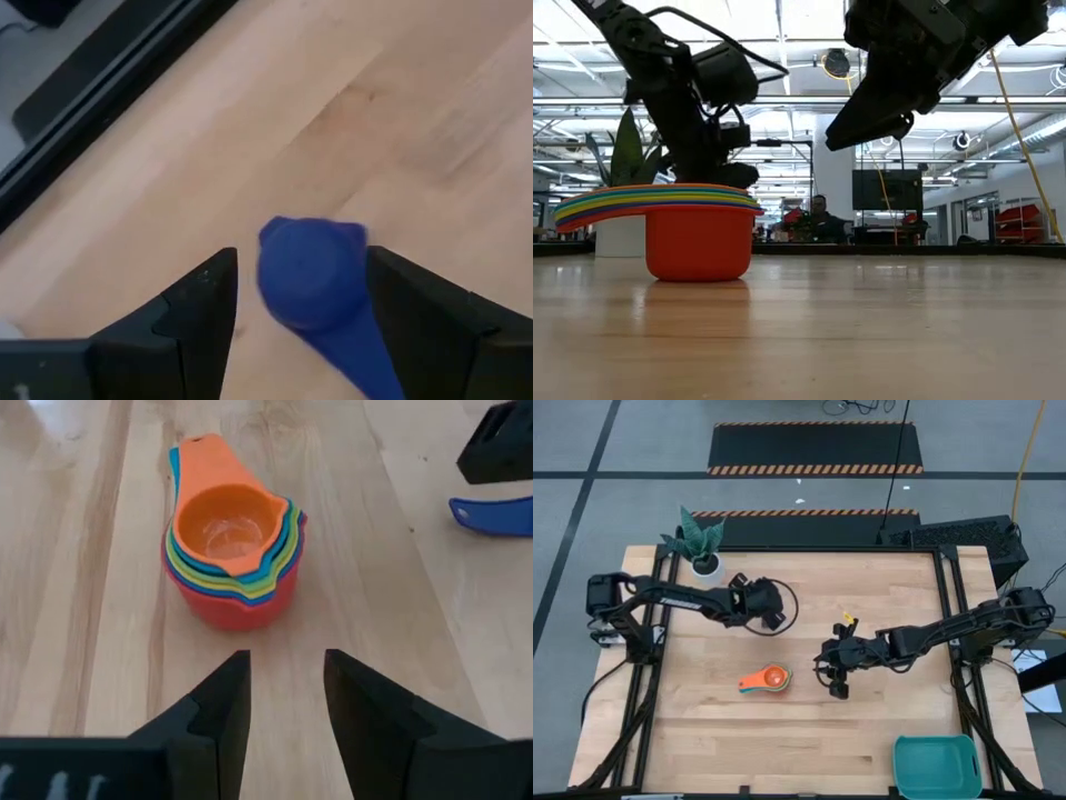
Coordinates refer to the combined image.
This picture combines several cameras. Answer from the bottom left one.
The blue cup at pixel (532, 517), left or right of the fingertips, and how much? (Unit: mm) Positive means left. -199
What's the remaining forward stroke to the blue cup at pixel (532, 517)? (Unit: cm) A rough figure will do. 17
